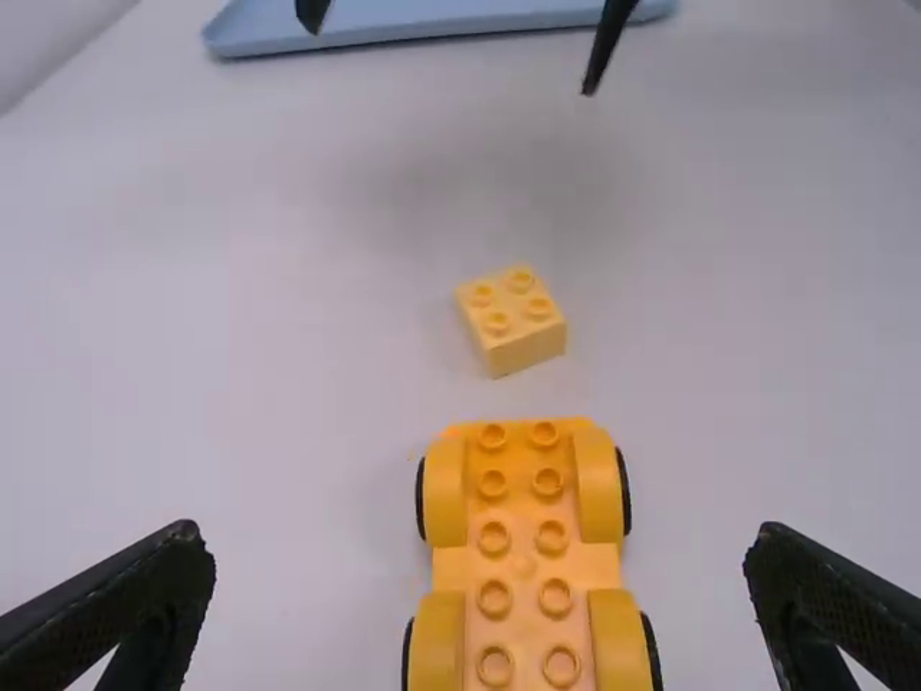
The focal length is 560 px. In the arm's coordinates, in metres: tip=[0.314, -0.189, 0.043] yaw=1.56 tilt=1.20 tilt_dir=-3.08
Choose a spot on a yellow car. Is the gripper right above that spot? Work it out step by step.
Yellow car: at (523, 503)
Where the gripper would land: (517, 648)
Error right in the image: about 0.005 m
Error up in the image: about 0.038 m
Image right, in the arm's axes = (cos(yaw), sin(yaw)) = (cos(1.56), sin(1.56)) = (0.011, 1.000)
Image up, in the arm's axes = (-sin(yaw), cos(yaw)) = (-1.000, 0.011)
Move = error right * image right + error up * image up = 0.005 * (0.011, 1.000) + 0.038 * (-1.000, 0.011) = (-0.038, 0.005) m
Goal = tip + move = (0.314, -0.189) + (-0.038, 0.005) = (0.276, -0.184) m
Length of the move = sqrt((-0.038)^2 + 0.005^2) = 0.038 m
Lined up (within 0.02 m)? 0.038 >= 0.02, so no
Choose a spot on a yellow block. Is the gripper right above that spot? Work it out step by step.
Yellow block: at (515, 323)
Where the gripper would land: (517, 648)
Error right in the image: about 0.006 m
Error up in the image: about 0.109 m
Image right, in the arm's axes = (cos(yaw), sin(yaw)) = (cos(1.56), sin(1.56)) = (0.011, 1.000)
Image up, in the arm's axes = (-sin(yaw), cos(yaw)) = (-1.000, 0.011)
Move = error right * image right + error up * image up = 0.006 * (0.011, 1.000) + 0.109 * (-1.000, 0.011) = (-0.109, 0.007) m
Goal = tip + move = (0.314, -0.189) + (-0.109, 0.007) = (0.205, -0.182) m
Length of the move = sqrt((-0.109)^2 + 0.007^2) = 0.109 m
Lined up (within 0.02 m)? 0.109 >= 0.02, so no
